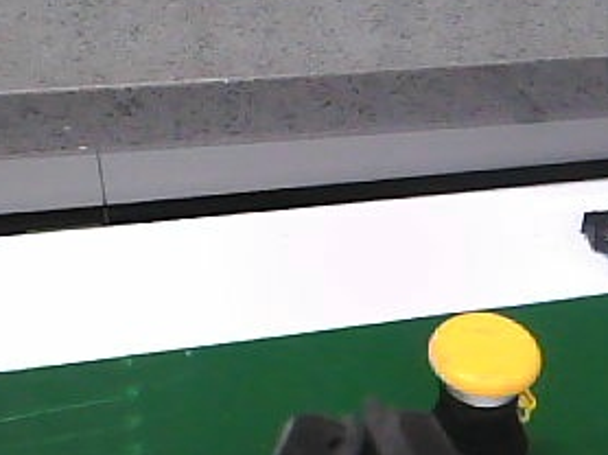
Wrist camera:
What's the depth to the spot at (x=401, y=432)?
108 millimetres.
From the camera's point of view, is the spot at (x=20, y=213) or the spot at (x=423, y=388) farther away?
The spot at (x=20, y=213).
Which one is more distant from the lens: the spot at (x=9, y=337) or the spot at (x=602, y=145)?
The spot at (x=602, y=145).
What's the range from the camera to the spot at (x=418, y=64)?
603 millimetres.
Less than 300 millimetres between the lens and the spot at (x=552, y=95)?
No.
